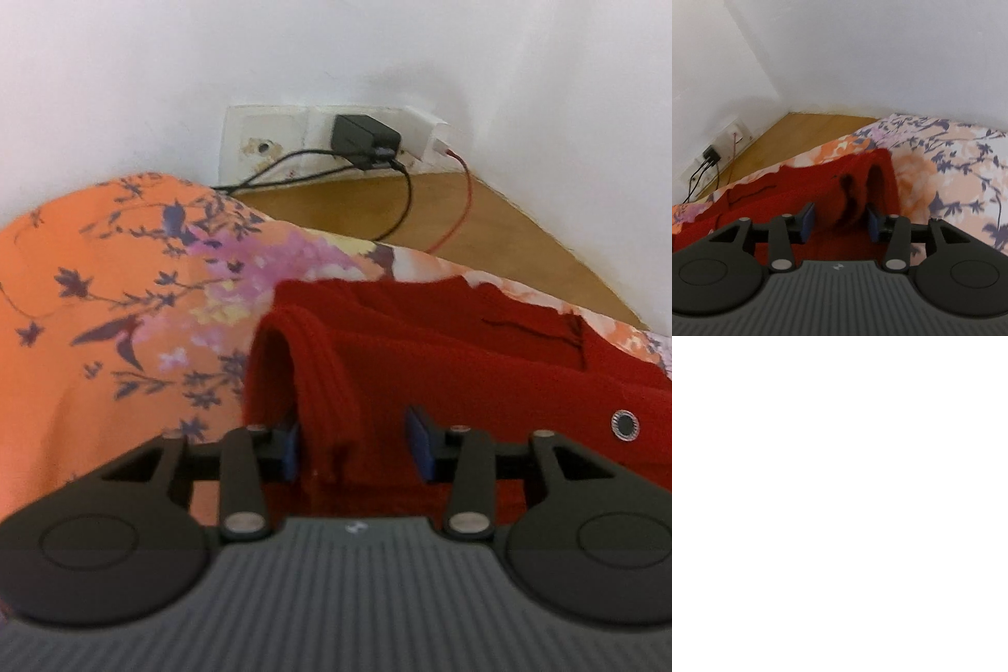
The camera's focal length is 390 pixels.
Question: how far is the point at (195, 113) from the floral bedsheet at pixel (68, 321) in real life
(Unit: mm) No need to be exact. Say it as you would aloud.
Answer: Two hundred six millimetres

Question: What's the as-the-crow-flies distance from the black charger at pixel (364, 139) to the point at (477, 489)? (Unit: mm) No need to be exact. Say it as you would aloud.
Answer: Three hundred forty-six millimetres

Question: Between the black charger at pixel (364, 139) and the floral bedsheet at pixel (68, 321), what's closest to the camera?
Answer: The floral bedsheet

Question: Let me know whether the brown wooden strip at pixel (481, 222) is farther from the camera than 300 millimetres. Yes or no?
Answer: Yes

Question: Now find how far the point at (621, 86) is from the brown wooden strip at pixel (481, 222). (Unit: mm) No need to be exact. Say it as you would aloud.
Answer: Two hundred ninety-four millimetres

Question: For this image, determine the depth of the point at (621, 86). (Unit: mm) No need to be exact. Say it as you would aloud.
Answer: Three hundred twenty-two millimetres

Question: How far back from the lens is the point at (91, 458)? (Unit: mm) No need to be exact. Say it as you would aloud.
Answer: One hundred seventy-one millimetres

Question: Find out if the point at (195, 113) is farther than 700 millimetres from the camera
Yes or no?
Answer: No

